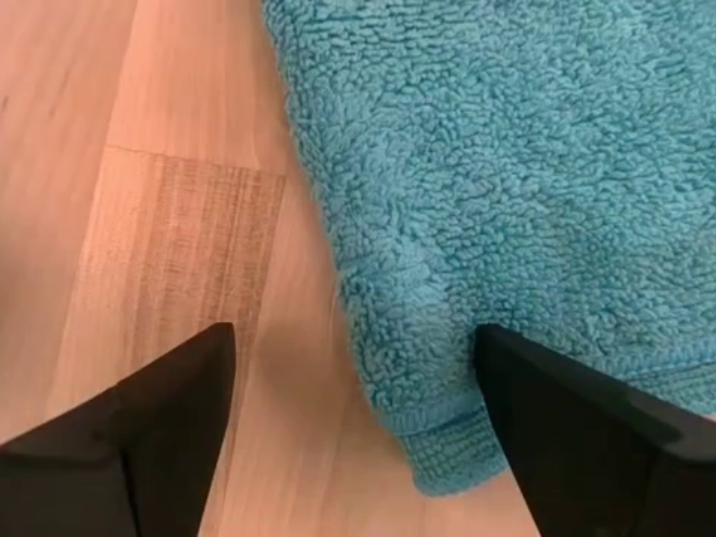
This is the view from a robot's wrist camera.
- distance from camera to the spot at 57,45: 0.120 m
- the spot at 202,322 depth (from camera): 0.114 m
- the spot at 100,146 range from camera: 0.117 m
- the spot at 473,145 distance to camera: 0.116 m
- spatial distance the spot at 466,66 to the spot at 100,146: 0.092 m
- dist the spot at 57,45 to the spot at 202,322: 0.082 m
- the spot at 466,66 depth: 0.118 m
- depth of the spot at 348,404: 0.114 m
